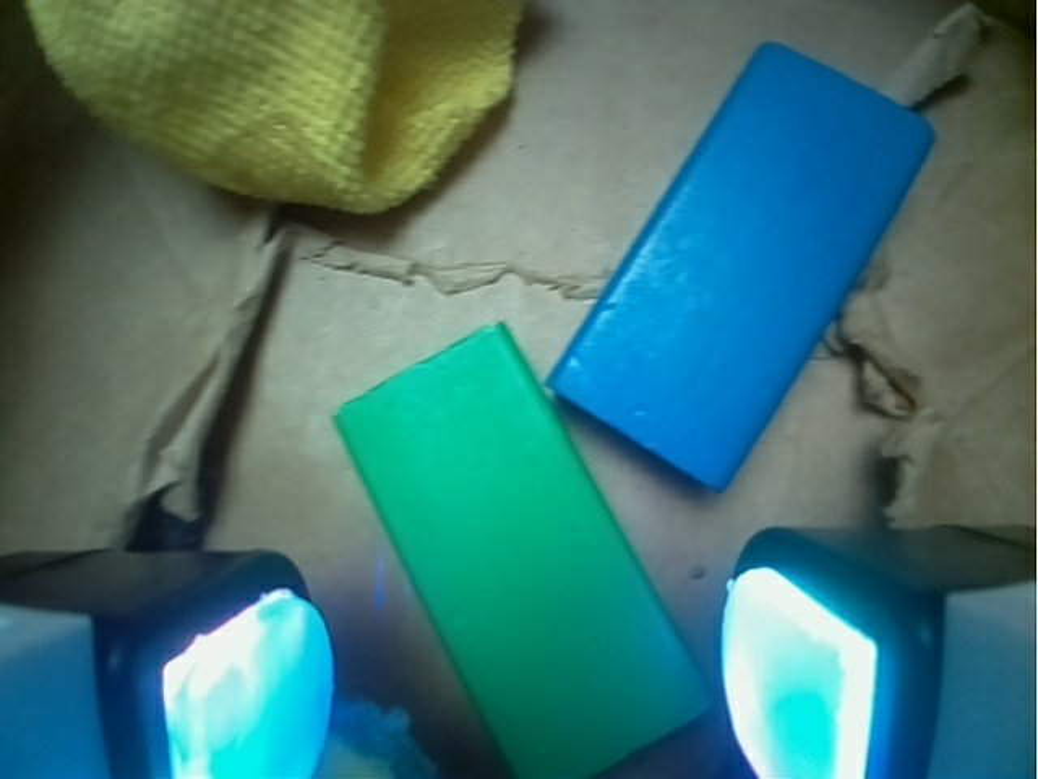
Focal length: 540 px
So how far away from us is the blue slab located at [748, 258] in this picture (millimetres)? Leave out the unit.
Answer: 73
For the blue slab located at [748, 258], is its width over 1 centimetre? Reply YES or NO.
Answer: YES
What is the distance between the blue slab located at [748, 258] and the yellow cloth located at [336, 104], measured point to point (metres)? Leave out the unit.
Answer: 0.064
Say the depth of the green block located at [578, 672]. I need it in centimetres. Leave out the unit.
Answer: 7.0
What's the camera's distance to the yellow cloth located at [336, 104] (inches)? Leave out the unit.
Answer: 3.1
